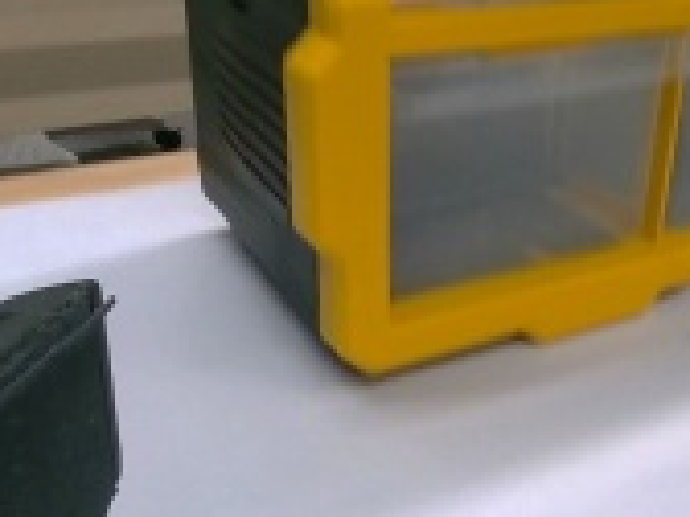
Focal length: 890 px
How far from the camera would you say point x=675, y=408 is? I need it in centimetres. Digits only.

28.1

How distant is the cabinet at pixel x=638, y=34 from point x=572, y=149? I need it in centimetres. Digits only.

4.4

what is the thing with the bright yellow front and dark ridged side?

it looks like a plastic storage organizer with clear compartments.

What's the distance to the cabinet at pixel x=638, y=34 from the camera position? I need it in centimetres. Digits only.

28.6

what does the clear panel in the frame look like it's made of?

see-through plastic

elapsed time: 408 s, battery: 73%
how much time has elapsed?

408 s

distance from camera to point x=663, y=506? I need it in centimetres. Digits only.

24.1

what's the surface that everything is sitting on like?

it's a smooth white surface, like a covered tabletop.

